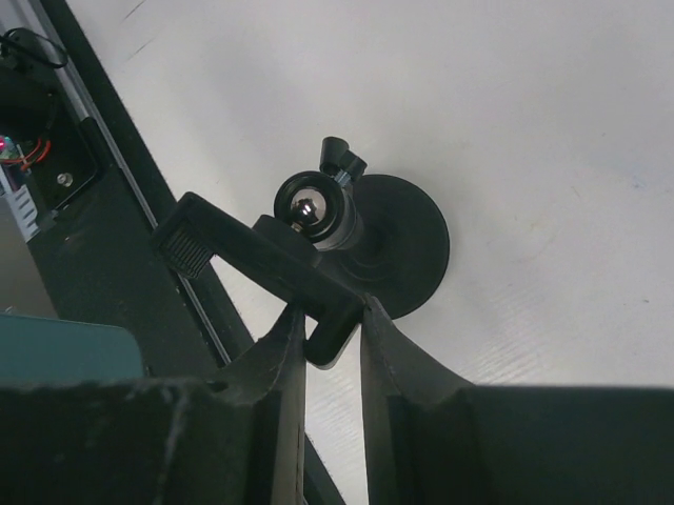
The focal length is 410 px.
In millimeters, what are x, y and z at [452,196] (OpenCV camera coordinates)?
(85, -46, 308)

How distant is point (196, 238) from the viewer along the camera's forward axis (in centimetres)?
13.7

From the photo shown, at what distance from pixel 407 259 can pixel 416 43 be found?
6.81 inches

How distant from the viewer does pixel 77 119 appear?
403 mm

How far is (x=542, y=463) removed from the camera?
3.0cm

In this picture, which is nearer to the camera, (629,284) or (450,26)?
(629,284)

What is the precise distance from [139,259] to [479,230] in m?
0.296

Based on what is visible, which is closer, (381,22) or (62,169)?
(381,22)

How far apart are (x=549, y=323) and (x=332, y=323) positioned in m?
0.222

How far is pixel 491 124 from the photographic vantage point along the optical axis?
0.303m

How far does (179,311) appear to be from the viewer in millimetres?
360

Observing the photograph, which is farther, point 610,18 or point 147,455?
point 610,18

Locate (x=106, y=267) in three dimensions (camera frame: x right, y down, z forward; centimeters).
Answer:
(-21.8, 0.9, 38.4)

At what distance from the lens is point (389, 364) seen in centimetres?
8.5

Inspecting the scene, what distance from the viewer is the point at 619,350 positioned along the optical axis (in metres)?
0.272

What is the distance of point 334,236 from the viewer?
0.153 metres

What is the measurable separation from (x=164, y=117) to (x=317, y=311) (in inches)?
13.20

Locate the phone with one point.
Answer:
(63,352)
